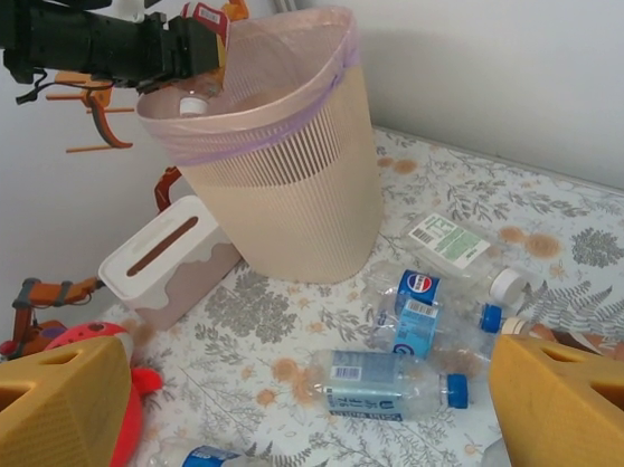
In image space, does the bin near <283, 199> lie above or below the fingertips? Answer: above
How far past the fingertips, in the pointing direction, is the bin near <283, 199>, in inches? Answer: 15.1 in
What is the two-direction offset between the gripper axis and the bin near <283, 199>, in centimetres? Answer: 2.7 cm left, 15.3 cm down
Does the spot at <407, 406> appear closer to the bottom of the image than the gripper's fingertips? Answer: yes
